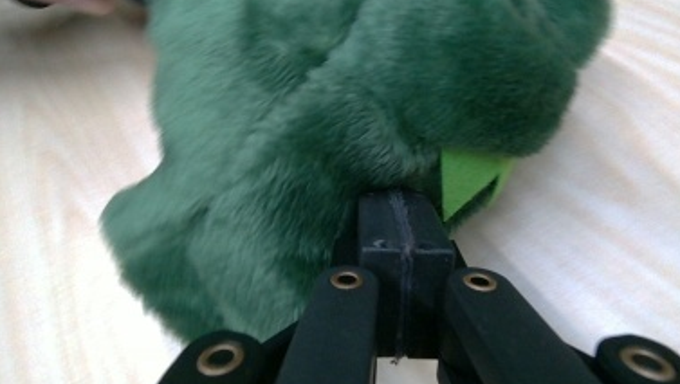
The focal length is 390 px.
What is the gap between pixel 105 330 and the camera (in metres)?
0.148

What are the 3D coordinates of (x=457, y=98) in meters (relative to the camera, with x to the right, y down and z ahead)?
(0.032, -0.025, 0.104)

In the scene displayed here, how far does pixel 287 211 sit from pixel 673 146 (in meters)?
0.136

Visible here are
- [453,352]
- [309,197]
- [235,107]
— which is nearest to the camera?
[453,352]

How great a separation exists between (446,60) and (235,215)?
2.63 inches

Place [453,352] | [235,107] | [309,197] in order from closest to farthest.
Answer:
[453,352], [309,197], [235,107]

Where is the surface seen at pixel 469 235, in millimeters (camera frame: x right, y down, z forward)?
(45, 15, 134)

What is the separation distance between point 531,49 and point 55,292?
0.187 m

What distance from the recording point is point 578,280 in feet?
0.398

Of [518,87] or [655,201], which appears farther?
[655,201]

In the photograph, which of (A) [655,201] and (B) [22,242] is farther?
(B) [22,242]

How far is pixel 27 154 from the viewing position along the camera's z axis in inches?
7.78

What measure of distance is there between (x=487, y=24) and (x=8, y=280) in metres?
0.203

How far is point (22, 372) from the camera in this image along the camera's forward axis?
0.148 meters

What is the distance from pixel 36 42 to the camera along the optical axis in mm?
239

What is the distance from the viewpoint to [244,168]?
109 mm

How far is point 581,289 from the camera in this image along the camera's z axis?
0.120 metres

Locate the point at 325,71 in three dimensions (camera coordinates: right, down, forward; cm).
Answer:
(-0.4, -3.3, 10.7)

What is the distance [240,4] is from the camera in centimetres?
11.5

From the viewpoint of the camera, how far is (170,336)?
0.464 ft

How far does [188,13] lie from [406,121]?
7.8cm

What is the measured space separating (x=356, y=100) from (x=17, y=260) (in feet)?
0.541
